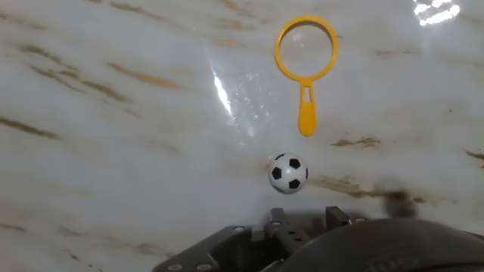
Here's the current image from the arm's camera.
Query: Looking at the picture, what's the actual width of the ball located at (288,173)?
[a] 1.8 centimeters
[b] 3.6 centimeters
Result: [b] 3.6 centimeters
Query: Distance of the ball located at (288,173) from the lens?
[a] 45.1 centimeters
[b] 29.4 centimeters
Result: [b] 29.4 centimeters
